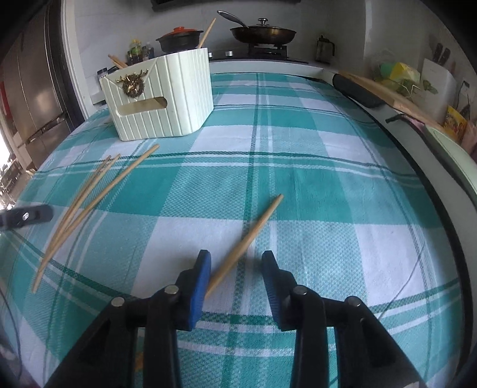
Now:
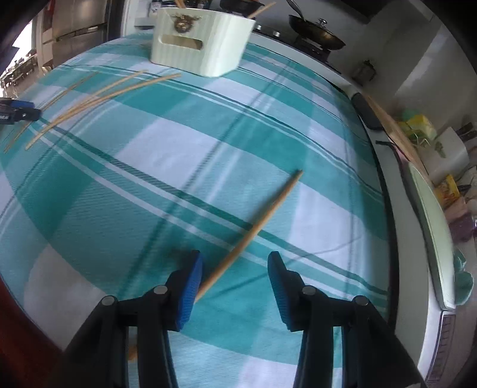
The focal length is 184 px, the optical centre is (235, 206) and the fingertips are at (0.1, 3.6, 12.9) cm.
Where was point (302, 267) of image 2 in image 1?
[387, 321]
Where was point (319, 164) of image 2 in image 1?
[357, 186]
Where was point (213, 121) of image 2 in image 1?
[223, 194]
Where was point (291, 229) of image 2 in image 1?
[366, 289]
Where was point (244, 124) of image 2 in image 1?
[260, 179]
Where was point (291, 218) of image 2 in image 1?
[361, 276]
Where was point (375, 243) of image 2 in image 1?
[435, 238]
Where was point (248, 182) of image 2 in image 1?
[304, 262]
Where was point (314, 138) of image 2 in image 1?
[334, 154]
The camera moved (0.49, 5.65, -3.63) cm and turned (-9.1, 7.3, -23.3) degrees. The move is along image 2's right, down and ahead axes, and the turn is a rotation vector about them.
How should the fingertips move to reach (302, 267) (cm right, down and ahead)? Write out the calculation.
Same point in image 1: (387, 321)
Lens distortion: too large to triangulate
Depth by eye: about 14.3 cm
Right of the camera: about 5.7 cm
Down from the camera: about 5.2 cm
Offset = (right, down, depth) - fingertips = (5.7, 5.2, 14.3) - (0.1, 3.6, 12.9) = (5.6, 1.6, 1.4) cm
If I closed now, would that point be between the fingertips? no
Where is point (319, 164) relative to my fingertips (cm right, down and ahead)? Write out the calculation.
Same point in image 1: (357, 186)
Lens distortion: too large to triangulate
Depth by eye: about 21.8 cm
Right of the camera: about 11.0 cm
Down from the camera: about -5.4 cm
Offset = (right, down, depth) - fingertips = (11.0, -5.4, 21.8) - (0.1, 3.6, 12.9) = (10.9, -9.0, 8.9) cm
If I closed now, would that point be between the fingertips? no
